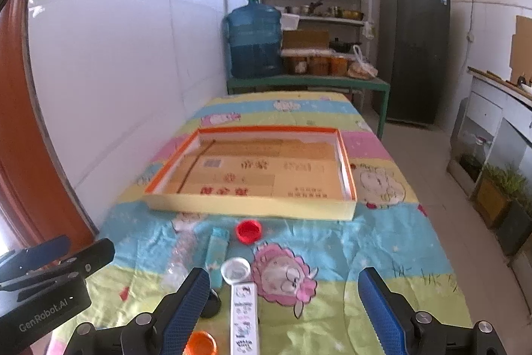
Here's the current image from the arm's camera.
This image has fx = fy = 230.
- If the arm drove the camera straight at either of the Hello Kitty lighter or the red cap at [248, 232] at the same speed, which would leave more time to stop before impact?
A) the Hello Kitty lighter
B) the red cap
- B) the red cap
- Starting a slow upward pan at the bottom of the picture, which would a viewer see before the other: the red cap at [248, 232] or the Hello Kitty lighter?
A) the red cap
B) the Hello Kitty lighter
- B) the Hello Kitty lighter
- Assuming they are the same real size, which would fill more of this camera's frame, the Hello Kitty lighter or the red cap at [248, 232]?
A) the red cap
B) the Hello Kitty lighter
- B) the Hello Kitty lighter
